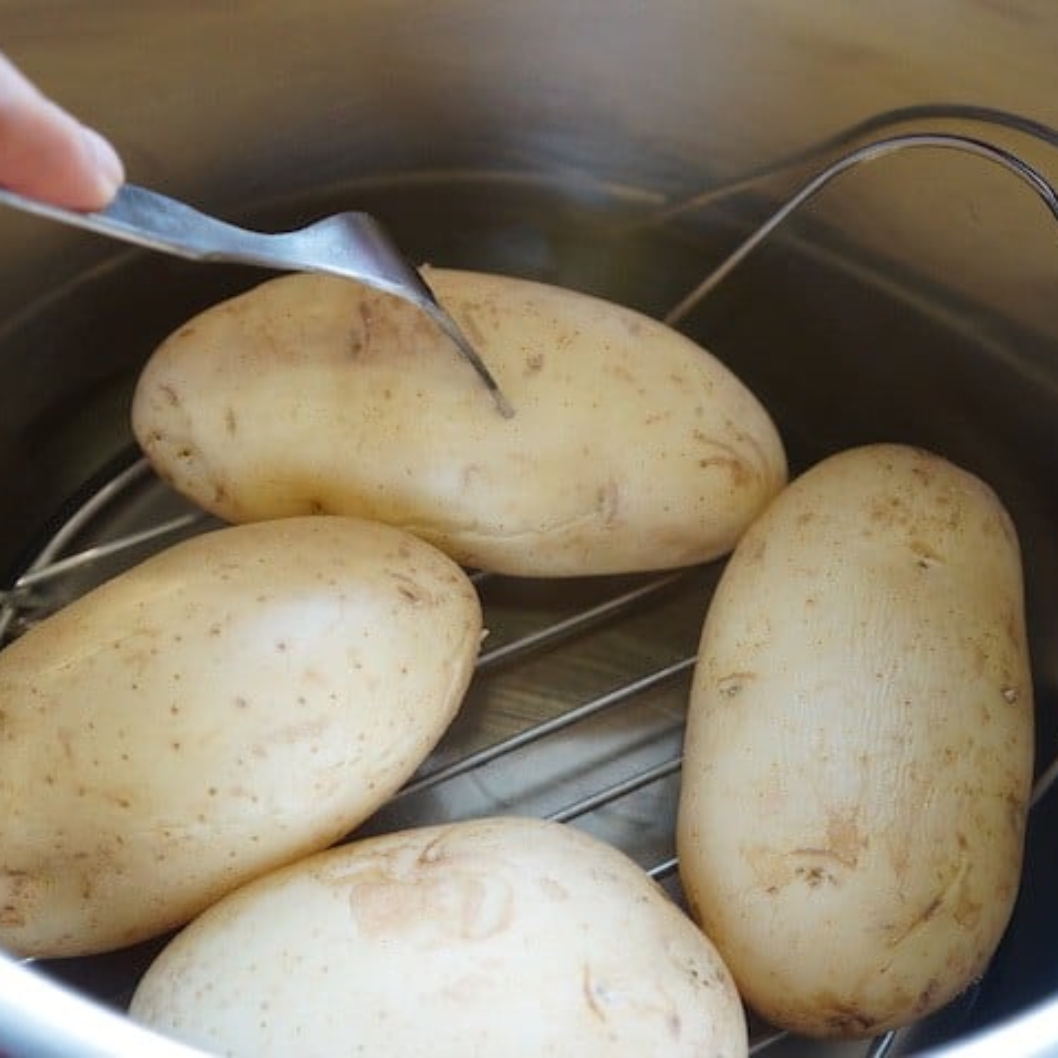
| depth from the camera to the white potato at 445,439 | 37 centimetres. |
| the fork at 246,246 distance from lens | 34 centimetres. |
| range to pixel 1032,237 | 39 centimetres. |
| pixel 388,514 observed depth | 38 centimetres. |
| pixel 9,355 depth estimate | 41 centimetres. |
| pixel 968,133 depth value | 38 centimetres. |
